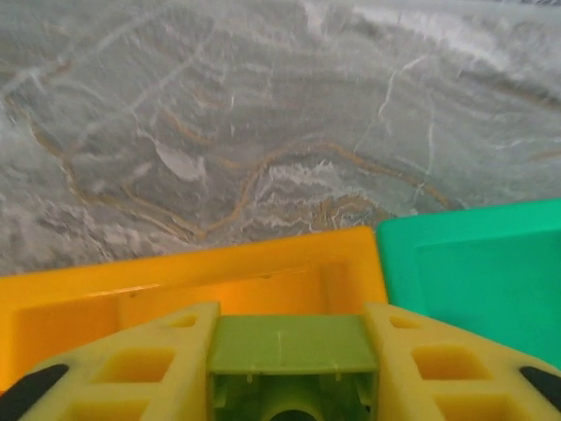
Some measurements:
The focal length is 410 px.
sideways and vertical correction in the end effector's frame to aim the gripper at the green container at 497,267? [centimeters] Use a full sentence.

The in-plane displacement from the gripper axis to the green container at 497,267 amounts to 10.2 centimetres right and 5.5 centimetres down.

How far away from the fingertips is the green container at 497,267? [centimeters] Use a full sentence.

The gap between the jaw tips and the green container at 497,267 is about 14.7 centimetres.

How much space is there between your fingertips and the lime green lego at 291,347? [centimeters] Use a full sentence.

Measured from the fingertips, the lime green lego at 291,347 is 1.6 centimetres away.

